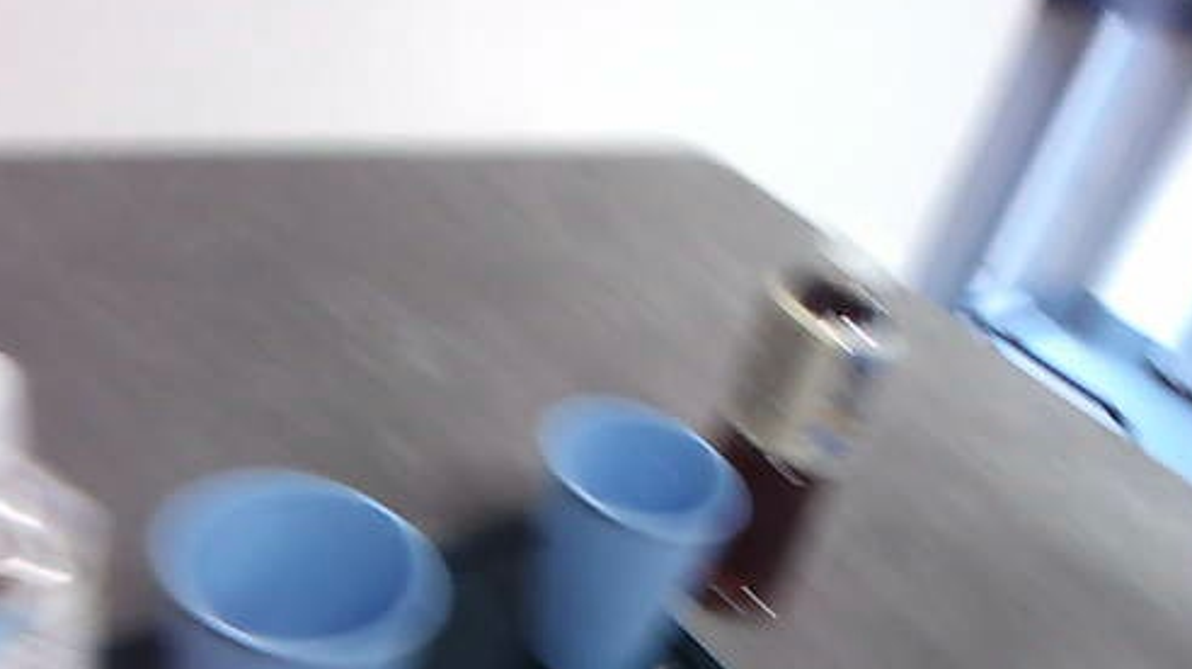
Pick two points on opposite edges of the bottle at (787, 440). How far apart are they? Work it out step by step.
Real size ≈ 6.4 cm
Edges: (722, 418), (843, 460)
Apparent size = √((843 - 722)² + (460 - 418)²) = 128 px
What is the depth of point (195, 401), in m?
0.594
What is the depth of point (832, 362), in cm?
50.2
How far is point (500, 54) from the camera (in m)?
0.975
